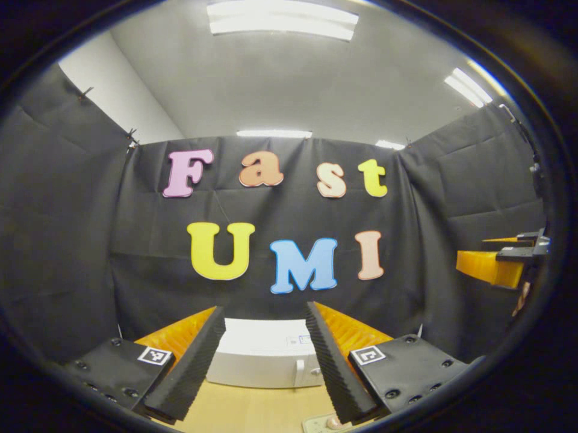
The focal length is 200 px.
Judge whether point column 276, row 264 lies more than 170 centimetres away from the camera. (Y/N)
Answer: N
Which is further into the scene, point column 171, row 243 or point column 292, row 188?
Answer: point column 292, row 188
Could you tell me how far apart point column 221, row 194 and point column 196, row 190 really are?
Answer: approximately 15.3 centimetres
what is distance of point column 332, row 202 to the camera
Answer: approximately 110.7 centimetres
Could you estimate how far point column 221, row 194 is from the camera?
Answer: approximately 101.3 centimetres
